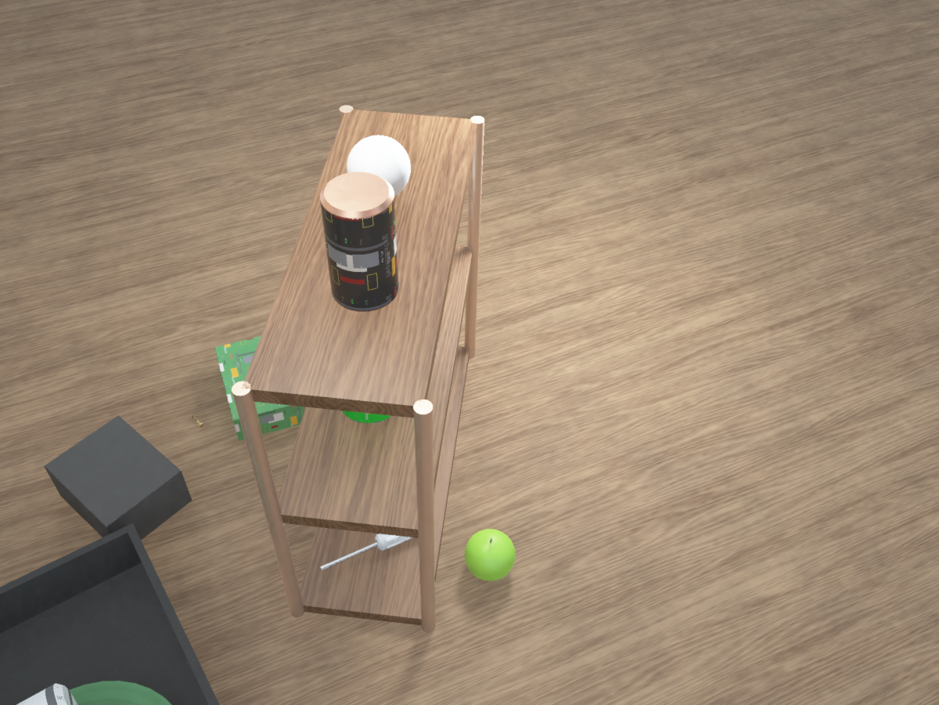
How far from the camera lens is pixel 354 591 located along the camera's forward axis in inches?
43.64

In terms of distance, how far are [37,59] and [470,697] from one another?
1.710 metres

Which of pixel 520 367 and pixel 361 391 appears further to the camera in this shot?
pixel 520 367

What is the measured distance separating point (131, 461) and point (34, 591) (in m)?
0.191

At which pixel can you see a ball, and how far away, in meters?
[381,160], 0.930 meters

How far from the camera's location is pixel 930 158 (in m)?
1.800

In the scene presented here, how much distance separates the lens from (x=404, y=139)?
1063 millimetres

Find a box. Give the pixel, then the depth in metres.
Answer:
[119,480], 1.147 metres

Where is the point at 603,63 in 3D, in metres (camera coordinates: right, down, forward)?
(0.305, -0.657, 2.027)

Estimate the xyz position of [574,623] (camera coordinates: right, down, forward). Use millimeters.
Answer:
(130, 335, 1104)

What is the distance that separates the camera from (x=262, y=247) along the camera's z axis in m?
1.568

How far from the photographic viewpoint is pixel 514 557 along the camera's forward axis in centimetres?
112.4

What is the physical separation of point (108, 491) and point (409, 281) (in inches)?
20.82

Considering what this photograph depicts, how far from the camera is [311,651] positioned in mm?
1072

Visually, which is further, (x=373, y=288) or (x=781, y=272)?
(x=781, y=272)

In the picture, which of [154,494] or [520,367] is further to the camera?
[520,367]

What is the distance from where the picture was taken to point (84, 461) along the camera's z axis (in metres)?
1.166

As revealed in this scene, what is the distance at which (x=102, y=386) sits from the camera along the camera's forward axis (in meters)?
1.345

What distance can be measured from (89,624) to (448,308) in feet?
1.930
